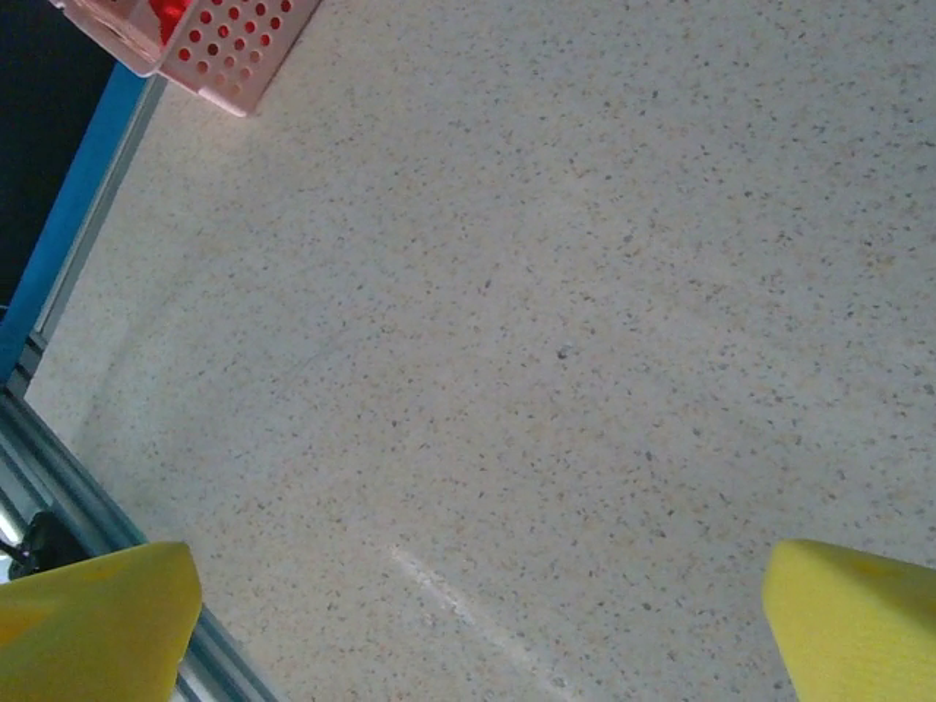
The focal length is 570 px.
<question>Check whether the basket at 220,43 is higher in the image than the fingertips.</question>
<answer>yes</answer>
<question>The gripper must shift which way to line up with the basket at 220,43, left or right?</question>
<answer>left</answer>
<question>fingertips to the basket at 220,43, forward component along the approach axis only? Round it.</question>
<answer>16 in</answer>
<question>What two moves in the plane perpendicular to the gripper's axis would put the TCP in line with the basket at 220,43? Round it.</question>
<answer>left: 7 in, then up: 4 in</answer>
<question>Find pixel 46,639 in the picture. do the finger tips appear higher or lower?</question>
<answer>higher</answer>
